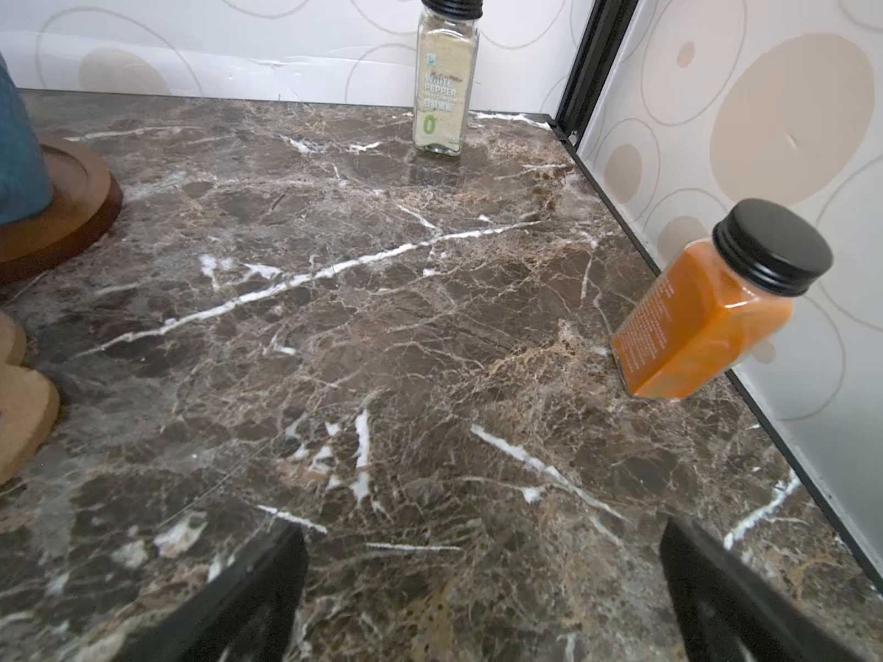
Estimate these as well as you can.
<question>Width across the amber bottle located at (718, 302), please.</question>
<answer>5.2 centimeters.</answer>
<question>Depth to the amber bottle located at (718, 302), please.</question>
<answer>16.1 centimeters.</answer>
